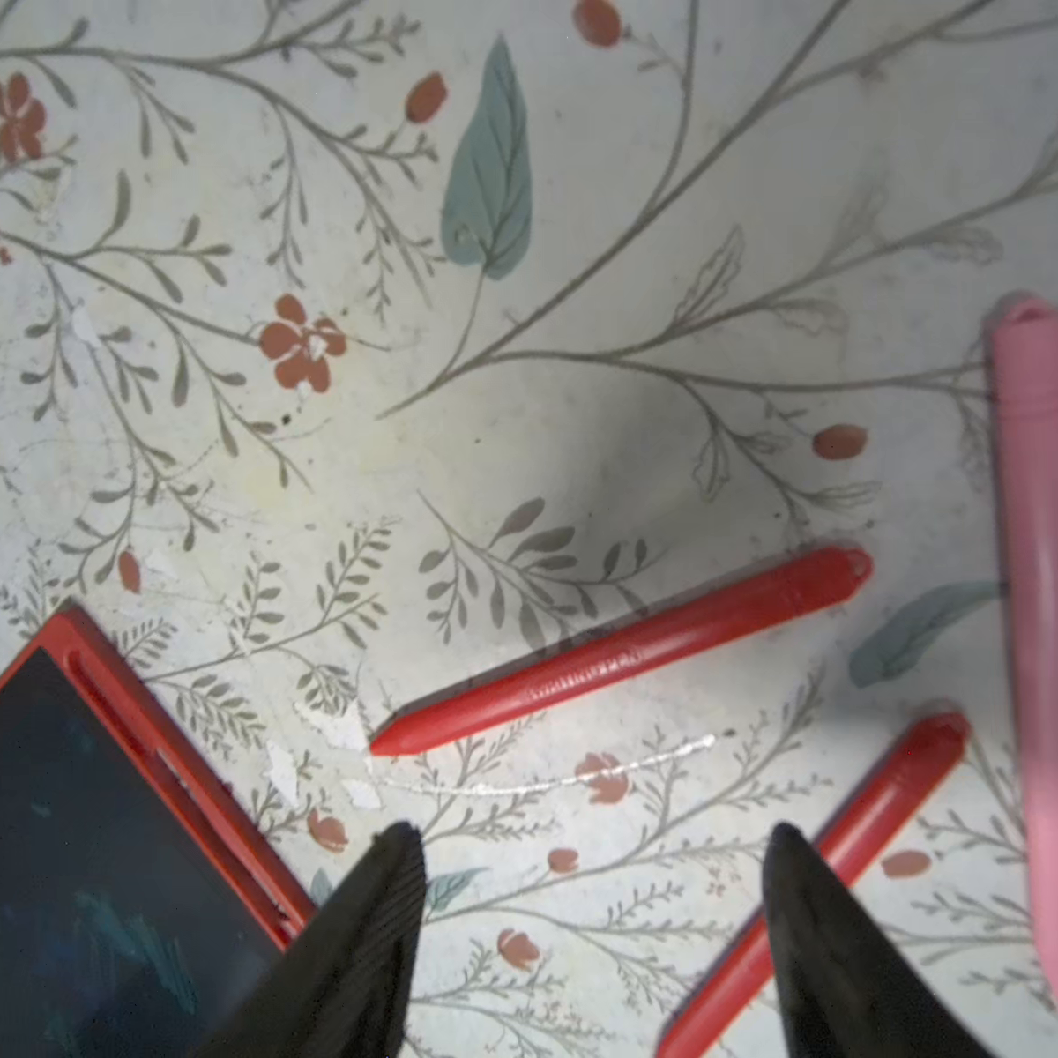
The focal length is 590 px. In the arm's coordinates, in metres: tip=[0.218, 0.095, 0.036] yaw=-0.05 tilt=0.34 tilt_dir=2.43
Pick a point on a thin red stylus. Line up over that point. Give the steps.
Thin red stylus: pixel (814, 582)
Where the gripper would land: (639, 745)
Gap right in the image ≈ 0.031 m
Gap up in the image ≈ 0.038 m
Image right, in the arm's axes = (cos(yaw), sin(yaw)) = (cos(-0.05), sin(-0.05)) = (0.999, -0.050)
Image up, in the arm's axes = (-sin(yaw), cos(yaw)) = (0.050, 0.999)
Move = gap right × image right + gap up × image up = 0.031 × (0.999, -0.050) + 0.038 × (0.050, 0.999) = (0.033, 0.036) m
New position = tip + move = (0.218, 0.095) + (0.033, 0.036) = (0.251, 0.131) m
Length of the move = √(0.033² + 0.036²) = 0.049 m
Already lined up (within 0.02 m)? 0.049 ≥ 0.02, so no
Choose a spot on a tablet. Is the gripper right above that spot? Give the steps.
Tablet: pixel (68, 887)
Where the gripper would land: (639, 745)
Gap right in the image ≈ -0.182 m
Gap up in the image ≈ -0.082 m
Image right, in the arm's axes = (cos(yaw), sin(yaw)) = (cos(-0.05), sin(-0.05)) = (0.999, -0.050)
Image up, in the arm's axes = (-sin(yaw), cos(yaw)) = (0.050, 0.999)
Move = gap right × image right + gap up × image up = -0.182 × (0.999, -0.050) + (-0.082) × (0.050, 0.999) = (-0.186, -0.073) m
New position = tip + move = (0.218, 0.095) + (-0.186, -0.073) = (0.032, 0.022) m
Length of the move = √((-0.186)² + (-0.073)²) = 0.200 m
Lined up (within 0.02 m)? 0.200 ≥ 0.02, so no
